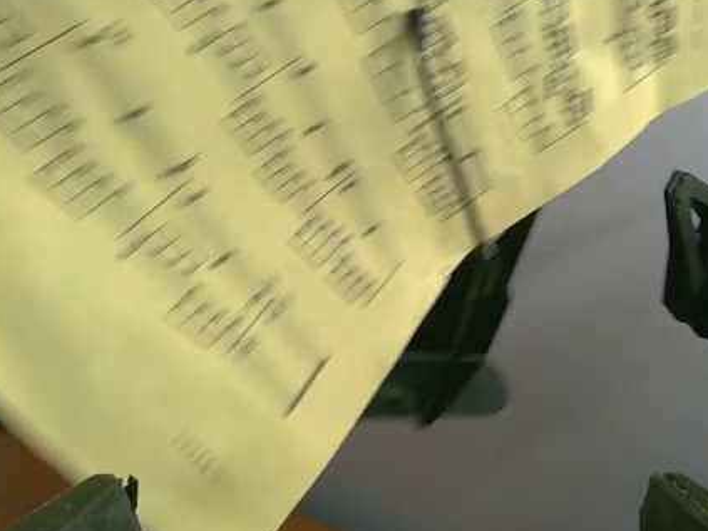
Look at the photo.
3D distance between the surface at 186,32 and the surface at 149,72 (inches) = 0.6
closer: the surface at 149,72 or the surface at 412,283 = surface at 149,72
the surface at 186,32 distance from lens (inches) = 6.5
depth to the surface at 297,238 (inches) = 7.8
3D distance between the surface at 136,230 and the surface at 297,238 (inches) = 1.9
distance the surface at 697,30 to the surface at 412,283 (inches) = 6.1
